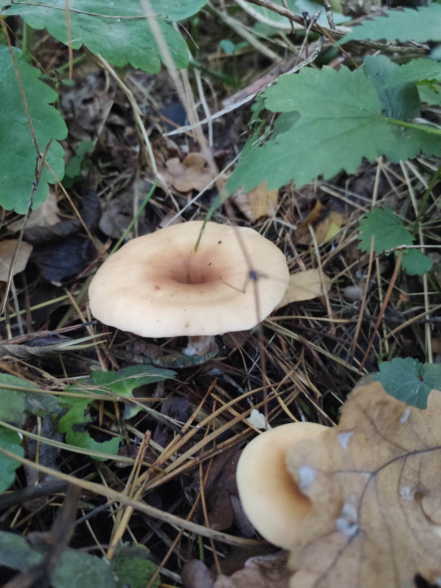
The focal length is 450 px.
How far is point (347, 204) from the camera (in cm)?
18.4
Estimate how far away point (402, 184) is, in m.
0.180
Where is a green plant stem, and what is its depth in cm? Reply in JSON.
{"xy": [135, 217], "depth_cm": 16.9}
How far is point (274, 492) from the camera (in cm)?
10.2
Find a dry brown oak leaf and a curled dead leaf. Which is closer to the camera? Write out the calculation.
Dry brown oak leaf: at (187, 173), depth ≈ 19.5 cm
Curled dead leaf: at (304, 287), depth ≈ 15.7 cm
Comparison: 15.7 < 19.5
Closer: curled dead leaf
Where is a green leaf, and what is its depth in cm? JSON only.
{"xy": [109, 385], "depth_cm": 12.7}
